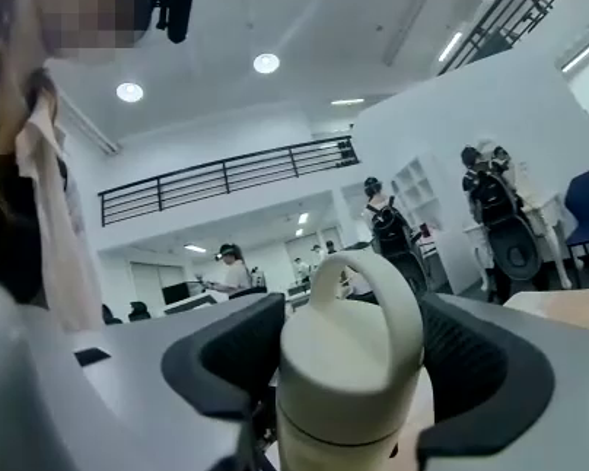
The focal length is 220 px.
Can you tell how far pixel (x=454, y=26) is from the camera? -> approx. 3.45 metres
Is the railed balcony at (x=228, y=175) more distant from the camera than 3 metres? Yes or no? -> yes
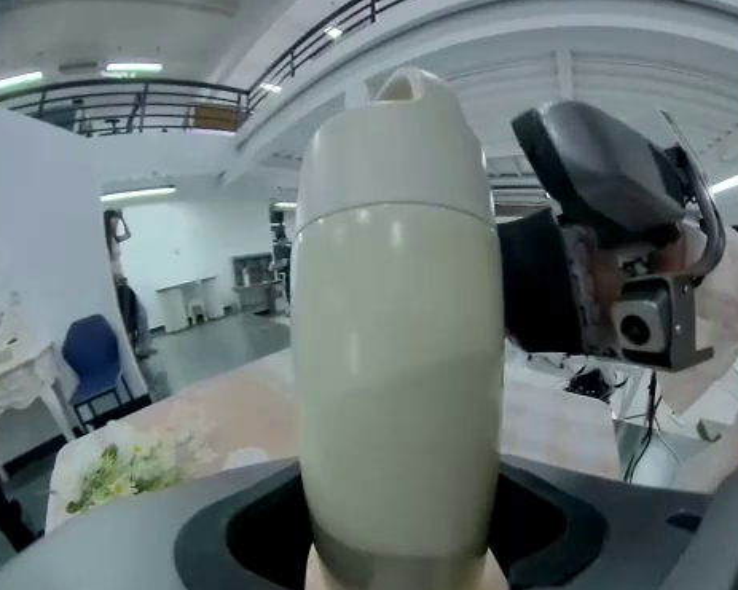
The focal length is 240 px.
Can you tell how far pixel (x=305, y=144) is from the camera? -> approx. 3.15 metres
Is pixel (x=233, y=423) more distant from the camera than 0.8 metres? Yes or no? -> no
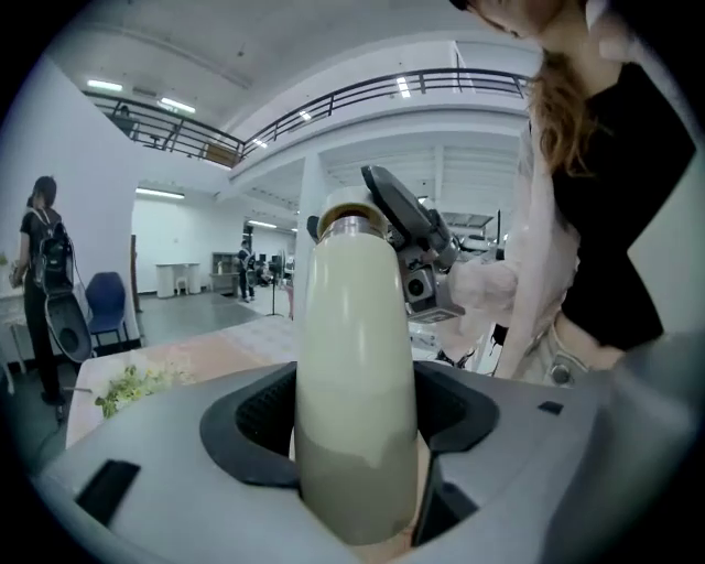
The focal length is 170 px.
Can you tell how far pixel (x=400, y=138) is from the camera? -> approx. 1.38 metres
Is pixel (x=424, y=163) more distant from the camera than 3 metres? Yes or no? -> no
